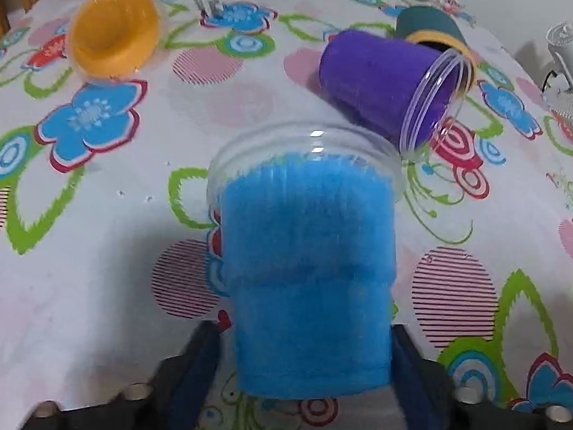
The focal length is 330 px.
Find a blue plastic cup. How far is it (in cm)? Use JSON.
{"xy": [304, 198], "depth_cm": 9.3}
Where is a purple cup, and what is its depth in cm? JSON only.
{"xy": [400, 88], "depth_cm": 15.5}
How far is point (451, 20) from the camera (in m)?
0.237
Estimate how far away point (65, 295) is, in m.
0.128
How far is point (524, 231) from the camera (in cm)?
19.3
